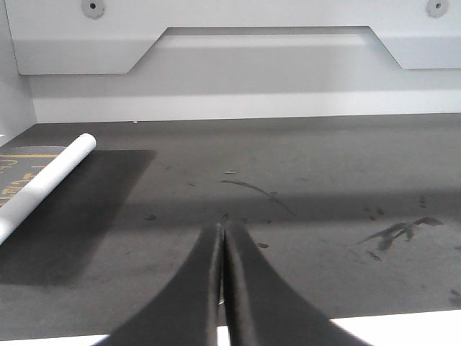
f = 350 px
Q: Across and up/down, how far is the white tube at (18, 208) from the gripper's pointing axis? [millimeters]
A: The sideways and vertical offset from the gripper's axis to the white tube at (18, 208) is 260 mm to the left and 162 mm down.
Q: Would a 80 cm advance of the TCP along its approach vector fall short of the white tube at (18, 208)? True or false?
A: false
